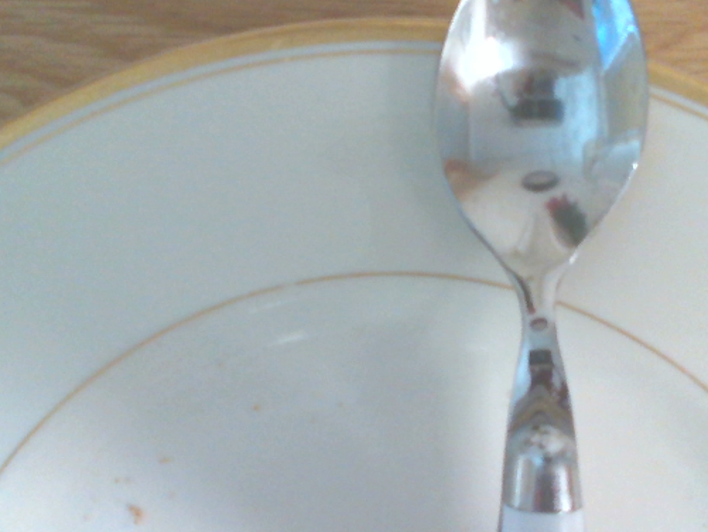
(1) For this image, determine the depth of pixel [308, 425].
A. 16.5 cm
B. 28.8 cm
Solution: A.
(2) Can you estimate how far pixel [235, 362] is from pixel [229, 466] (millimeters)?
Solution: 20 mm
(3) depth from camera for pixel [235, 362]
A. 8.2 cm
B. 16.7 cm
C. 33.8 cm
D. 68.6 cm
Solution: B.
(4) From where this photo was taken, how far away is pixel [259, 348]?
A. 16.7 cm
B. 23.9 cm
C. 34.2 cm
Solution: A.
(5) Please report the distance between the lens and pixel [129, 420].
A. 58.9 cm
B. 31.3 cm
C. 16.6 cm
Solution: C.
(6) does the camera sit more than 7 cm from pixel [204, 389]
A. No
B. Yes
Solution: B.
